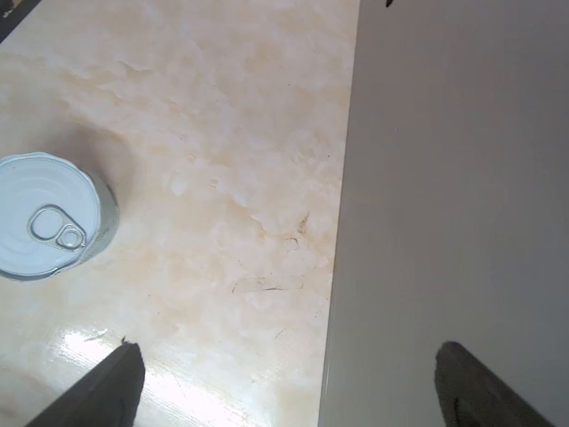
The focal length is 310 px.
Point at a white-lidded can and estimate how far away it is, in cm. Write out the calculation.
Position in the image: (37, 212)
Opposite edges: (10, 156), (59, 271)
Size in the image = √((59 - 10)² + (271 - 156)²) = 125 px
True size ≈ 7.4 cm
Distance = focal length · true size / size in the image = 310 · 7.4 / 125 = 18.4 cm
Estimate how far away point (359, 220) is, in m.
0.28
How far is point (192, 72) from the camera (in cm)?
29.0
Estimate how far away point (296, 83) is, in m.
0.32
